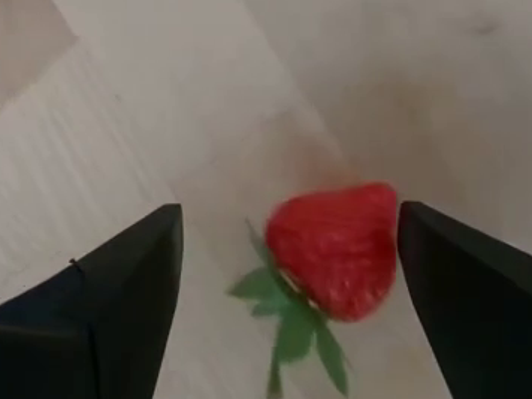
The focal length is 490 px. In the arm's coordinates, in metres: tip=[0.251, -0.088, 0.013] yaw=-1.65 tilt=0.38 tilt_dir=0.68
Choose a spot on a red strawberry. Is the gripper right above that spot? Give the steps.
Red strawberry: at (332, 227)
Spot straight below the gripper: (289, 223)
Gap right in the picture ≈ 0.010 m
Gap up in the picture ≈ 0.000 m
Picture right, in the arm's axes = (cos(yaw), sin(yaw)) = (cos(-1.65), sin(-1.65)) = (-0.079, -0.997)
Picture up, in the arm's axes = (-sin(yaw), cos(yaw)) = (0.997, -0.079)
Move = gap right × picture right + gap up × picture up = 0.010 × (-0.079, -0.997) + 0.000 × (0.997, -0.079) = (-0.001, -0.010) m
New position = tip + move = (0.251, -0.088) + (-0.001, -0.010) = (0.250, -0.098) m
Length of the move = √((-0.001)² + (-0.010)²) = 0.010 m
Lined up (within 0.02 m)? 0.010 < 0.02, so yes
